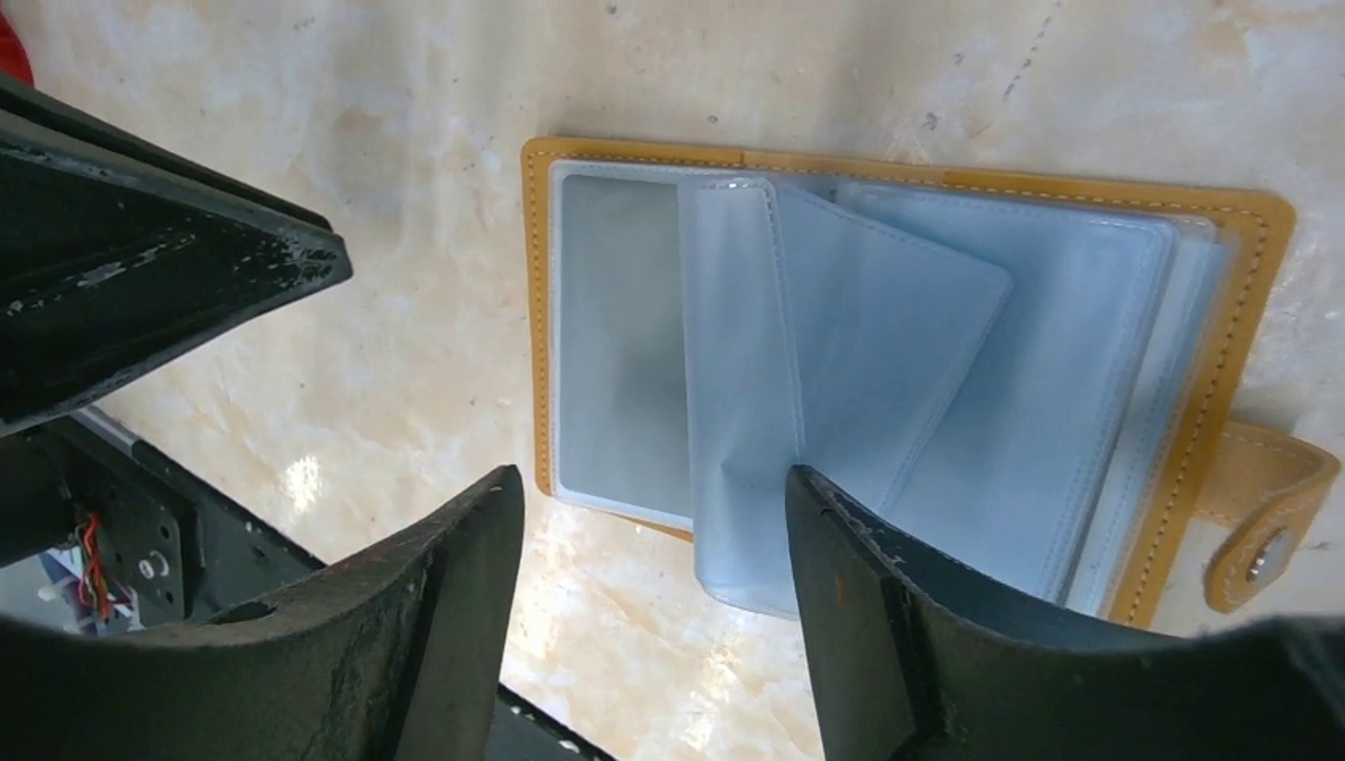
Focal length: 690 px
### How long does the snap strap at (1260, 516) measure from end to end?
Around 38 mm

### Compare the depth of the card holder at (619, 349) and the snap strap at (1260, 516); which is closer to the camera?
The snap strap

